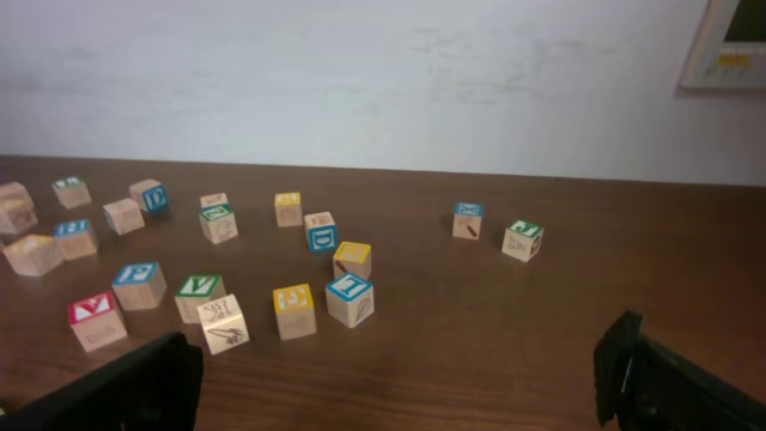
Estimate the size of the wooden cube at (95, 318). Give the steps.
True size ≈ 4.1 cm
Opposite edges: (87, 299), (106, 344)
Apparent size = √((106 - 87)² + (344 - 299)²) = 49 px
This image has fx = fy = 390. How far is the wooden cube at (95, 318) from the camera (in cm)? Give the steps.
Distance = focal length · true size / apparent size = 390 · 4.1 / 49 = 32.6 cm
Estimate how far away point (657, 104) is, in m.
0.55
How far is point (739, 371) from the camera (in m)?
0.29
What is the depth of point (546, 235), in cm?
46.4
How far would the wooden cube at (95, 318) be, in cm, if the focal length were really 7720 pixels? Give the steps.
Distance = focal length · true size / apparent size = 7720 · 4.1 / 49 = 646.0 cm
